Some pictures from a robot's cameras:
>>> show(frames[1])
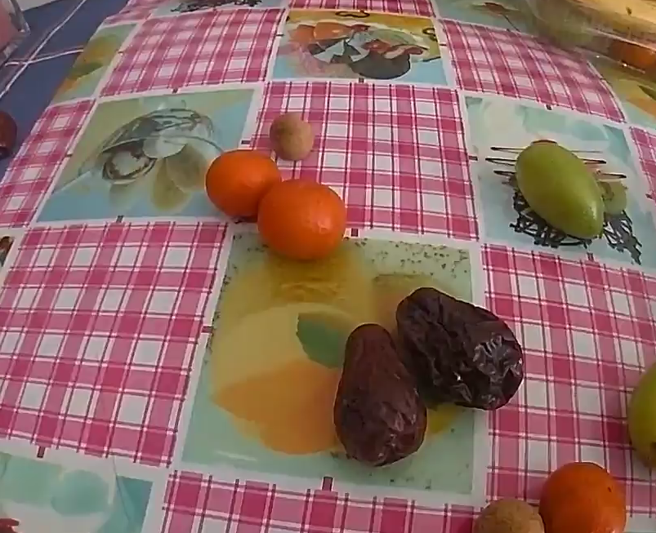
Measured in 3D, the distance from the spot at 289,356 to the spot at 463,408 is 7.4 cm.
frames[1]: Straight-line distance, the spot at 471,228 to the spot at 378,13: 24.4 cm.
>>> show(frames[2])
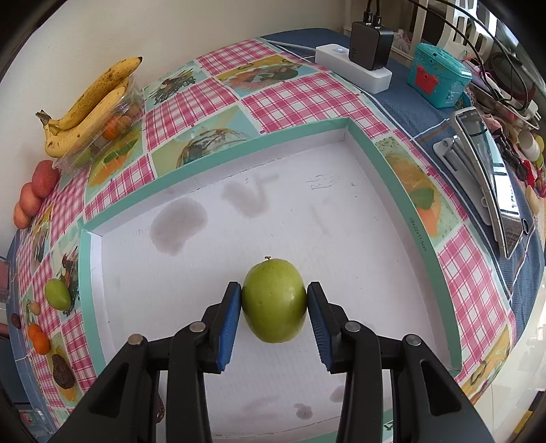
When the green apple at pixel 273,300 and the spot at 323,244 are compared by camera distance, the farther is the spot at 323,244.
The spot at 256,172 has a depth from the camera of 17.9 cm.
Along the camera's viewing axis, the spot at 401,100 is 19.7 cm out.
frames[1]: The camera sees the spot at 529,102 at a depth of 30.6 cm.
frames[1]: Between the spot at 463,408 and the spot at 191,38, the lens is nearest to the spot at 463,408.
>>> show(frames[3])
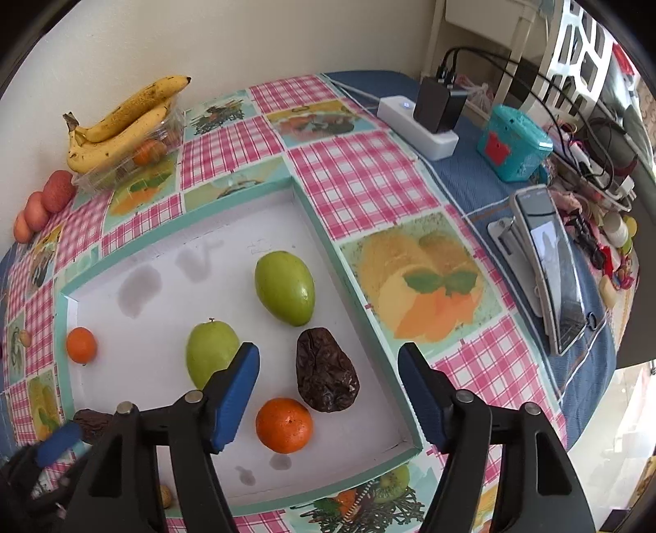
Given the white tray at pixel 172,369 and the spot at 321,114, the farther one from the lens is the spot at 321,114.
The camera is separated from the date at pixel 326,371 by 14.0 cm.
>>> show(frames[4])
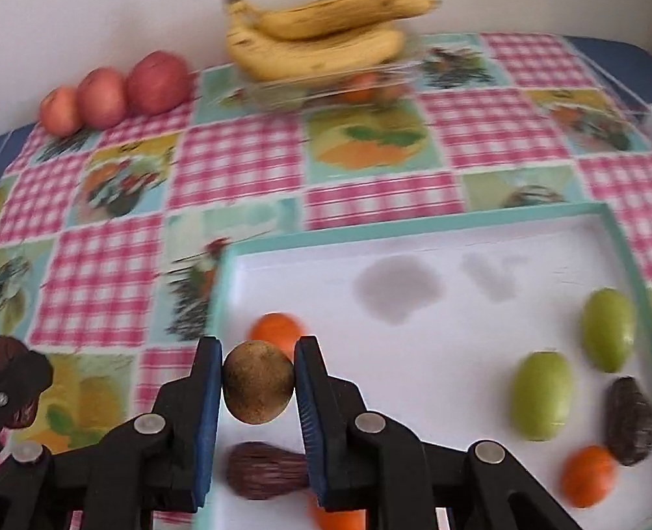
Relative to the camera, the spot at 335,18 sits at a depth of 32.9 cm.
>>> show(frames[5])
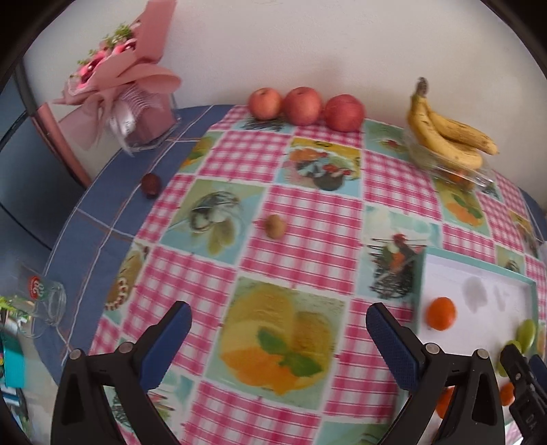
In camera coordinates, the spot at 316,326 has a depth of 19.0 cm.
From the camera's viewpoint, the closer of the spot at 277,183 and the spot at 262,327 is the spot at 262,327.
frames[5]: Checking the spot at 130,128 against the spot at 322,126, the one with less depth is the spot at 130,128.
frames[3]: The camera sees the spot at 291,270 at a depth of 16.1 cm.
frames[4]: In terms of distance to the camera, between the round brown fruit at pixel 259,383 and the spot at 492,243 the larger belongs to the spot at 492,243.
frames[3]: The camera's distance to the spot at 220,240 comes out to 20.9 cm.
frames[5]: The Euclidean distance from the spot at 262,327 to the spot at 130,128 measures 37.1 cm.
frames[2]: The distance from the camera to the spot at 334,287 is 14.1 cm.
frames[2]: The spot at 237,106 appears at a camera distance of 20.5 cm.
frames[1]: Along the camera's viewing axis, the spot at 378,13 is 38.9 cm out.
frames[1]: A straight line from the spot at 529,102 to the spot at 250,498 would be 29.2 cm long.
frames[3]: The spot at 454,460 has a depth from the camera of 4.6 cm.
